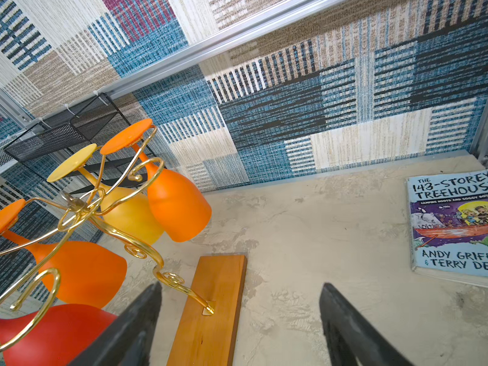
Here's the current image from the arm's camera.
Query: For alignment with the book, would you move the gripper left or right?
Result: Confirmed: right.
